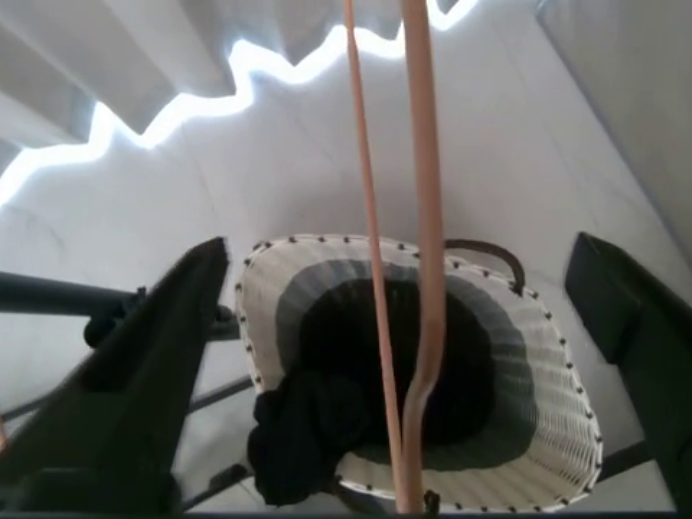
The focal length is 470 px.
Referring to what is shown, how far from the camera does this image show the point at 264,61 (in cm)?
109.5

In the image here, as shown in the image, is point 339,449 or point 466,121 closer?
point 339,449

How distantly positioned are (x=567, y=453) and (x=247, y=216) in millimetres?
799

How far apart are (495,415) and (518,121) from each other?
67.7 centimetres

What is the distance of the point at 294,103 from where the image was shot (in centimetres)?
111.4

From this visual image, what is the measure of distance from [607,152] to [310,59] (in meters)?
0.73

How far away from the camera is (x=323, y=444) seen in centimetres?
56.8

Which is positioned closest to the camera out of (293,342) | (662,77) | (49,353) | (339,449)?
(339,449)

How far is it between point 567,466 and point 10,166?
1235 mm

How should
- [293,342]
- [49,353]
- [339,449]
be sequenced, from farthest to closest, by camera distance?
1. [49,353]
2. [293,342]
3. [339,449]

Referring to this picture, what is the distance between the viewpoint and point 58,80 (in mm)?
913

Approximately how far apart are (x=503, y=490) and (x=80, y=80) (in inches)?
37.71

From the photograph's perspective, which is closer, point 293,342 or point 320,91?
point 293,342

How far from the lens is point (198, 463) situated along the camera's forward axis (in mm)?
1043

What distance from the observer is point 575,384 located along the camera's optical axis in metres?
0.58

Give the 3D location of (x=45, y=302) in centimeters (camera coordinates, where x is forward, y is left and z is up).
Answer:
(27.5, 17.4, -2.4)

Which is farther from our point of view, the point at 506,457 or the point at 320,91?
the point at 320,91

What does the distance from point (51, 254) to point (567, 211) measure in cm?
119.1

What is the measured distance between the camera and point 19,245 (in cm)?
110.2

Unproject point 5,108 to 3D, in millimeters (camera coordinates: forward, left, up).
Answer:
(864, 618, 274)

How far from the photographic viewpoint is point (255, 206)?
1.10 m

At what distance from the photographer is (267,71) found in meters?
1.11

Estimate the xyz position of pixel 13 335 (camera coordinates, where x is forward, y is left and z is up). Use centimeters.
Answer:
(108.7, 75.7, -17.2)
